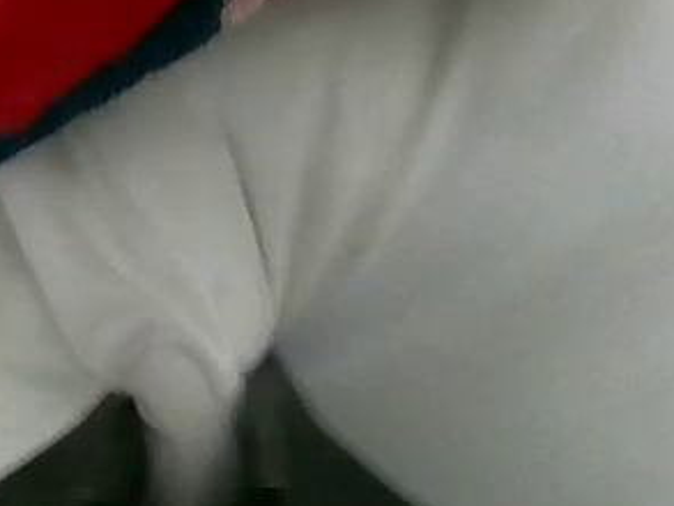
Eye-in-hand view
Could you estimate how far the spot at (452, 235) is from the camera in cm? Round it. Say it as you would aloud. Seventeen centimetres
depth of the spot at (608, 231)
Answer in cm. Round it. Say it as you would aloud. Seventeen centimetres
Estimate the distance that separates the spot at (456, 116) and the spot at (272, 491). Answer in cm. Round it. Say it as you would aloud. Nine centimetres
Depth reading at the spot at (288, 221) in cm? Round it. Say it as you would aloud. Fifteen centimetres
